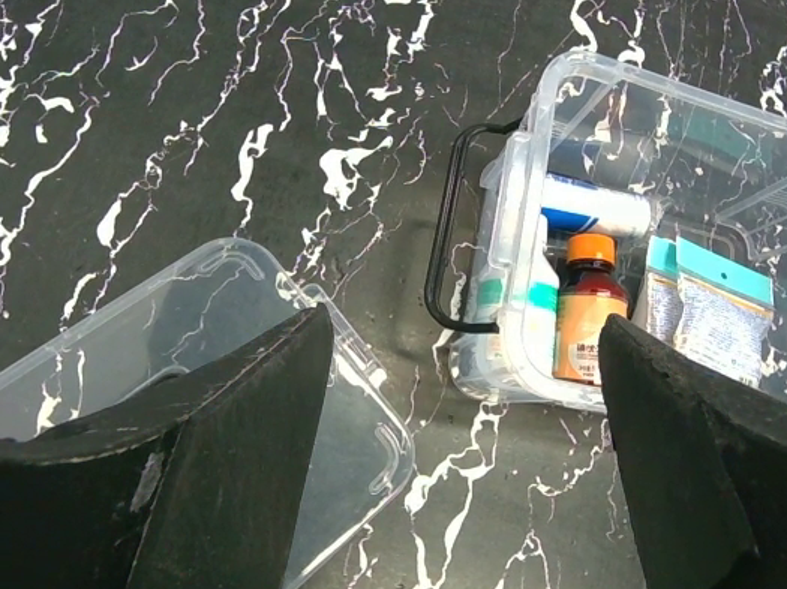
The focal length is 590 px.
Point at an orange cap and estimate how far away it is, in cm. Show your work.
Position in the image: (585, 245)
Edges: (569, 247), (615, 249)
Span in the image = √((615 - 569)² + (249 - 247)²) = 46 px
Actual span ≈ 2.8 cm
Depth = focal length × actual span / span in the image = 590 × 2.8 / 46 = 35.9 cm
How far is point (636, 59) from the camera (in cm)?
44.6
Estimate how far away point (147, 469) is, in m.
0.068
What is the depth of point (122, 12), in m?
0.353
